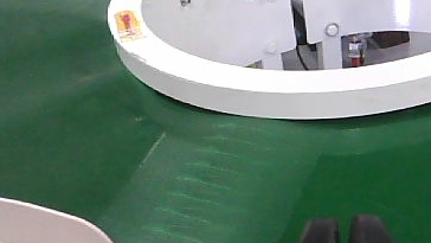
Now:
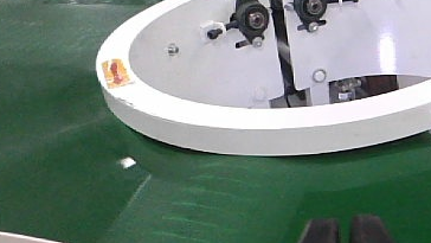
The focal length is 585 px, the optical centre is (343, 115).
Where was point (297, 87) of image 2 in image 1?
[309, 40]
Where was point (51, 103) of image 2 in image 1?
[63, 53]
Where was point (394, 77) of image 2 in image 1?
[407, 33]
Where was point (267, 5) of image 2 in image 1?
out of view
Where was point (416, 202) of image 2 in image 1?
[429, 172]
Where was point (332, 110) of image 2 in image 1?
[346, 75]
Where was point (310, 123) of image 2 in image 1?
[324, 88]
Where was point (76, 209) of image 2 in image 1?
[90, 165]
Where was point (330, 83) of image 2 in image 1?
[343, 37]
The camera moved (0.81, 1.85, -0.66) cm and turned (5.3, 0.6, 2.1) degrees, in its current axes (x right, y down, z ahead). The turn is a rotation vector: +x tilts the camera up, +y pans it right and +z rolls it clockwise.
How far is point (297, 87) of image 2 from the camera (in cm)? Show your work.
Same point in image 1: (309, 40)
Lens distortion: small
With the camera's turn undone = (309, 40) rotated by (-5.3, -0.6, -2.1) degrees = (301, 96)
Parallax in y = 96 - 87 = 9 px, too small to triangulate
Depth by eye: about 112.6 cm
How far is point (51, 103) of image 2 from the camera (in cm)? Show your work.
Same point in image 1: (63, 53)
Lens distortion: small
With the camera's turn undone = (63, 53) rotated by (-5.3, -0.6, -2.1) degrees = (56, 118)
Parallax in y = 118 - 103 = 15 px
Pixels from centre = 118 - 115 = 3 px
Depth = (focal length * move down - pixels from centre * move ahead) / parallax = (585 * 1.85 - 3 * (-0.66)) / 15 = (1082.25 - (-1.98)) / 15 = 1084.23 / 15 = 72.3 cm
